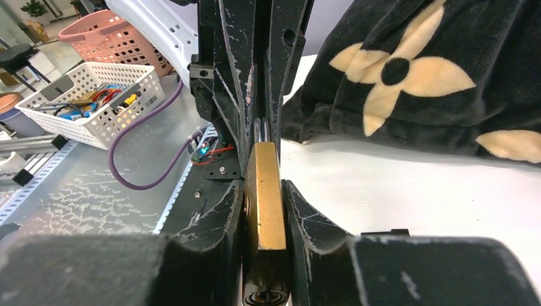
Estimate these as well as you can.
From the viewpoint of this shot, is pixel column 254, row 23 under 7.1 centimetres away?
A: Yes
B: No
B

Need depth of pixel column 312, row 92 from the camera.
A: 79.6 centimetres
B: 42.5 centimetres
C: 149.2 centimetres
D: 22.6 centimetres
B

which is deeper pixel column 201, row 203 or pixel column 415, row 64
A: pixel column 201, row 203
B: pixel column 415, row 64
A

If you measured straight from pixel column 201, row 203 to pixel column 415, row 64 with a ruler, what would you get?
A: 72.5 centimetres
B: 33.2 centimetres
B

What's the distance to pixel column 110, row 34 from the camera position?
A: 68.5 centimetres
B: 140.4 centimetres
A

Compare the depth of pixel column 16, row 230 and pixel column 302, row 173; which is closer to the camera?
A: pixel column 16, row 230
B: pixel column 302, row 173
B

